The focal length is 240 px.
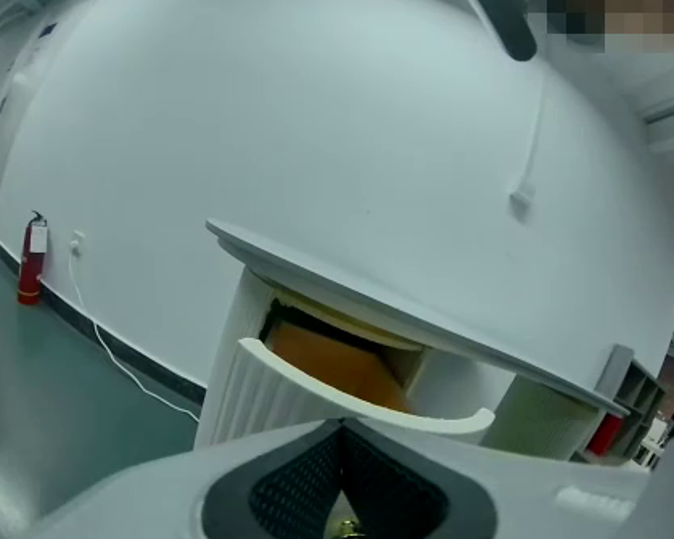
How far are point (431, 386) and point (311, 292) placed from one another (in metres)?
0.862

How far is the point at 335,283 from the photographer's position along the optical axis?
0.203 meters

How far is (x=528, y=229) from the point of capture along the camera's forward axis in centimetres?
82.5

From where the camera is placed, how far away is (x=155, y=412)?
689 mm

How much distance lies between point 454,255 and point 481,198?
24.8 cm

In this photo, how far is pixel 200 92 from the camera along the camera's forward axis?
2.752 feet

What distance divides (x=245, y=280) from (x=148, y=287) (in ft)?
2.556

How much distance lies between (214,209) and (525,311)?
127.3 cm

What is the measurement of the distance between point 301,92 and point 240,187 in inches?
16.91

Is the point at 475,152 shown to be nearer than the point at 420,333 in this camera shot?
No

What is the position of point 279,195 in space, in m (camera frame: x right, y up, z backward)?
(-0.202, 0.260, -0.835)

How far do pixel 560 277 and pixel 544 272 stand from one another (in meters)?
0.108

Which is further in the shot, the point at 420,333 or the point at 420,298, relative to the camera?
the point at 420,298

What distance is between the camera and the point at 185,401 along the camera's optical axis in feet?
2.650

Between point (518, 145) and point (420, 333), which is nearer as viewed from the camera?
point (420, 333)

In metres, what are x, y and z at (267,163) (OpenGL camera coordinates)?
(-0.246, 0.383, -0.835)

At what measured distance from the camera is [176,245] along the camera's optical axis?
84.2 cm

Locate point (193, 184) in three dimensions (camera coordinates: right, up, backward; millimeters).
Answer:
(-538, 332, -841)

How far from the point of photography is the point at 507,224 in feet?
2.711

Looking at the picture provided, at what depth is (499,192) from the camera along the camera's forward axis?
82.5 centimetres

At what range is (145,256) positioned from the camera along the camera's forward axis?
0.844 m
